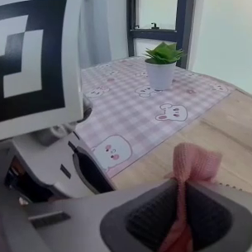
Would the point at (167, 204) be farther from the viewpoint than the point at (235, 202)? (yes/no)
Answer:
Yes.
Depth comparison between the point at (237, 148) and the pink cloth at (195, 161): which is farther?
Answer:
The point at (237, 148).
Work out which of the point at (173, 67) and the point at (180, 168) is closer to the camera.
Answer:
The point at (180, 168).
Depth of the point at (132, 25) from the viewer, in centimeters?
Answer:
About 140.8 centimetres.
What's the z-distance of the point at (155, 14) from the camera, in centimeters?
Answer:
About 104.4 centimetres.
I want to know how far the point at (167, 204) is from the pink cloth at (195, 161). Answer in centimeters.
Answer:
About 4.5 centimetres.
